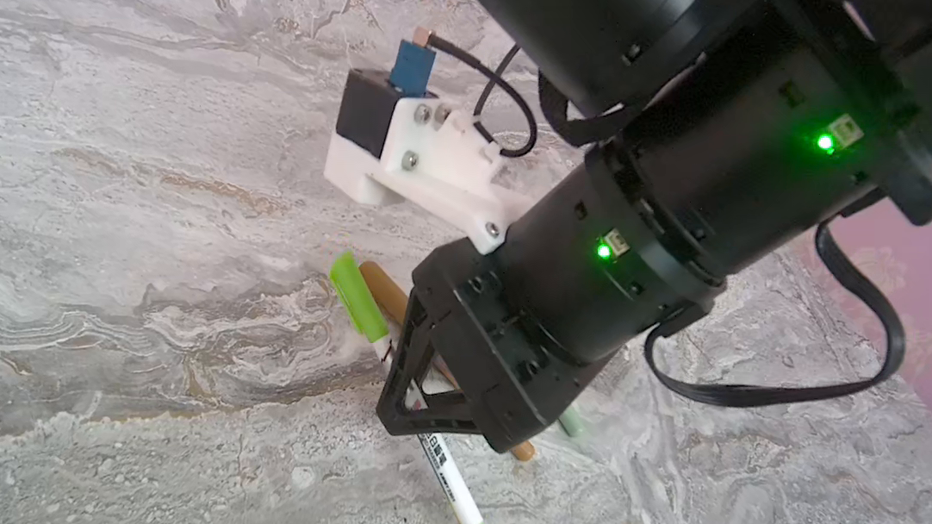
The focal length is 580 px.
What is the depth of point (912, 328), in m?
0.582
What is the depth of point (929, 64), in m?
0.116
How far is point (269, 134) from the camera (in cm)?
37.6
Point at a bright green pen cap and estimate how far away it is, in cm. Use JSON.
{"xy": [345, 273], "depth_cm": 29.9}
